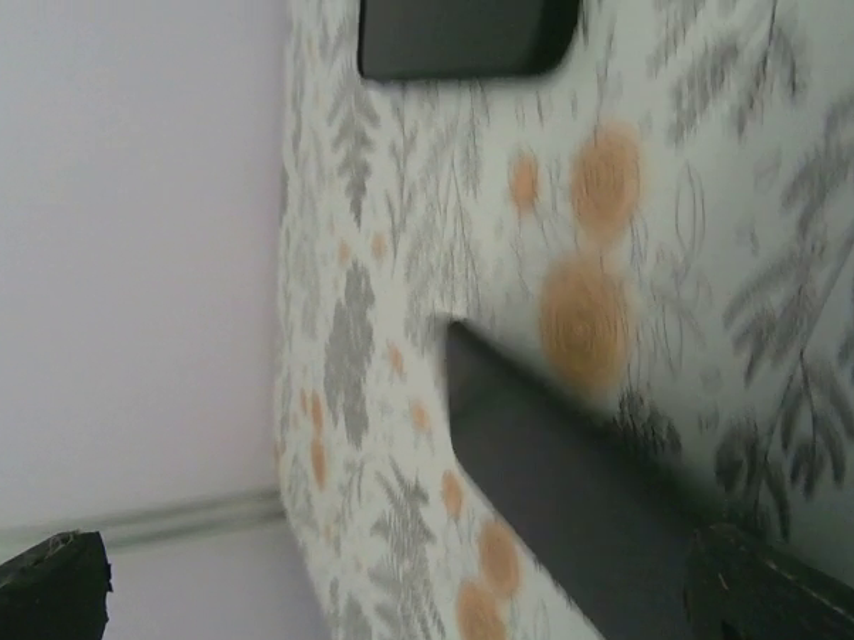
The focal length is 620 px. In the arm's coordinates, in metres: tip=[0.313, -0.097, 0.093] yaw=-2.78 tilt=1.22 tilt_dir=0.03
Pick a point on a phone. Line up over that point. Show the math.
Phone: pixel (572, 470)
Spot straight below the gripper: (802, 480)
Error right in the image ≈ -0.055 m
Error up in the image ≈ -0.013 m
Image right, in the arm's axes = (cos(yaw), sin(yaw)) = (cos(-2.78), sin(-2.78)) = (-0.935, -0.354)
Image up, in the arm's axes = (-sin(yaw), cos(yaw)) = (0.354, -0.935)
Move = error right · image right + error up · image up = -0.055 · (-0.935, -0.354) + (-0.013) · (0.354, -0.935) = (0.047, 0.032) m
Target = tip + move = (0.313, -0.097) + (0.047, 0.032) = (0.360, -0.065) m
Length of the move = √(0.047² + 0.032²) = 0.057 m
Lined up before the move (within 0.02 m)? 0.057 ≥ 0.02, so no
